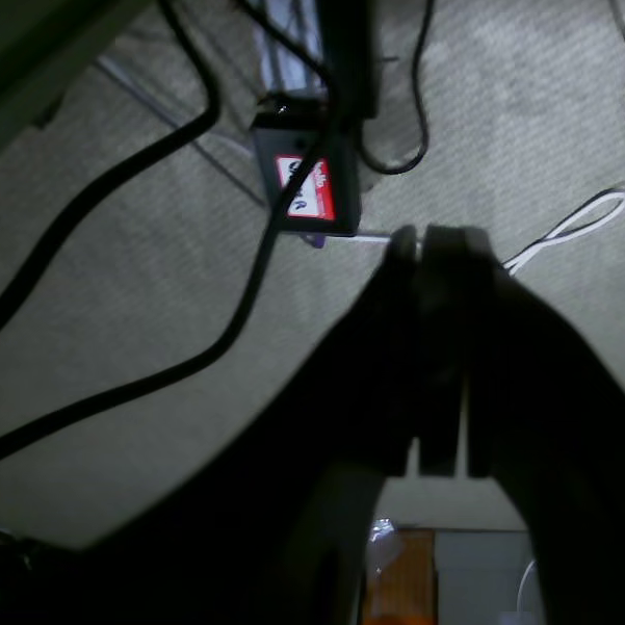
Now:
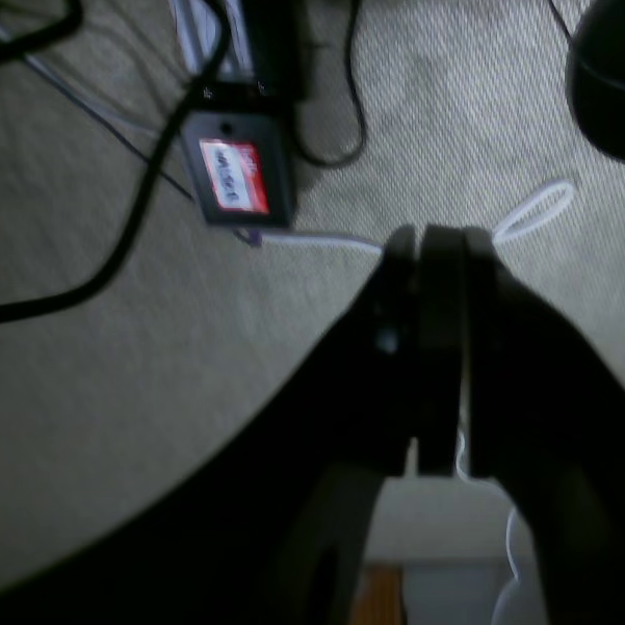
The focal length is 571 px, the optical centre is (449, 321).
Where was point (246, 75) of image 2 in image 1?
[319, 91]
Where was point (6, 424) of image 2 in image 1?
[76, 392]
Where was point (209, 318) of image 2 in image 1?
[267, 306]
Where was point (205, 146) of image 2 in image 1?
[280, 160]
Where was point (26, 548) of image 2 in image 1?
[88, 500]
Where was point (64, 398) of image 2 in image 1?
[130, 372]
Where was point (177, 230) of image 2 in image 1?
[242, 227]
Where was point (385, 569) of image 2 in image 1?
[417, 533]
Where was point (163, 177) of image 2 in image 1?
[232, 177]
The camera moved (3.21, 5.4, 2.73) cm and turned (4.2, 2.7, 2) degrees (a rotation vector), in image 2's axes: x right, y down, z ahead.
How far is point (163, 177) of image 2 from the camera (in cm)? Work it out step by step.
In image 1: (232, 177)
Lens distortion: small
With the camera's turn undone = (232, 177) rotated by (-4.2, -2.7, -2) degrees = (200, 227)
Parallax in y = 227 - 177 = 50 px
Pixels from centre = 227 - 321 = -94 px
Depth = (focal length × move down - pixels from centre × move ahead) / parallax = (571 × 5.4 - (-94) × 2.73) / 50 = (3083.4 - (-256.62)) / 50 = 3340.02 / 50 = 66.8 cm
